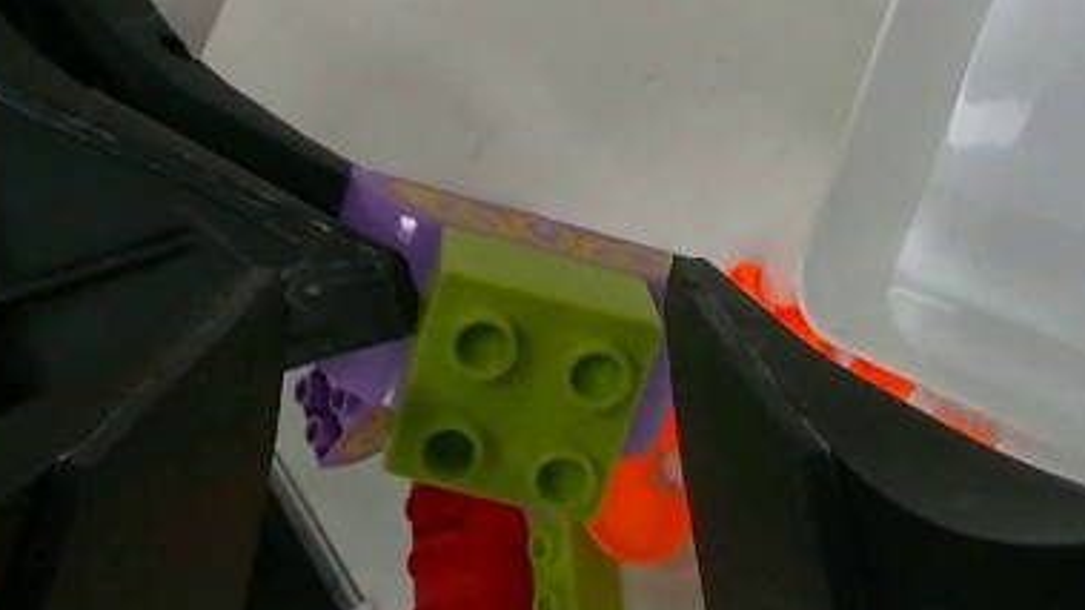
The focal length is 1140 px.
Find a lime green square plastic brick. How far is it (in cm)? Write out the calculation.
Location: (539, 345)
Endpoints: (495, 498), (560, 257)
Size in pixels = √((560 − 495)² + (498 − 257)²) = 250 px
True size ≈ 3.4 cm
Distance = focal length × true size ÷ size in pixels = 1140 × 3.4 ÷ 250 = 15.5 cm
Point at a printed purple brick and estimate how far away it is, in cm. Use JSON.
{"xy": [405, 216], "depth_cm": 17.0}
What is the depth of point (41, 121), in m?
0.176
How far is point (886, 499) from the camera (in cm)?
7.2
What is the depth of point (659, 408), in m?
0.170
